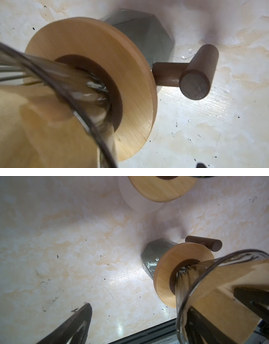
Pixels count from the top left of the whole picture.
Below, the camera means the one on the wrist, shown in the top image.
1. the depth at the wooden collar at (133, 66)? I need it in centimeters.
Maybe 11.6 cm.
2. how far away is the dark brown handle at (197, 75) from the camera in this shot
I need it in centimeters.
Roughly 11.7 cm.
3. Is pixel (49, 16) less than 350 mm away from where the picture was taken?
Yep.
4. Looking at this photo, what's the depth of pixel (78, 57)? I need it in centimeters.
Depth: 12.4 cm.
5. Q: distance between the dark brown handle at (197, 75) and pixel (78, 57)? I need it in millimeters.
Roughly 74 mm.
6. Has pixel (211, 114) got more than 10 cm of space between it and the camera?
Yep.
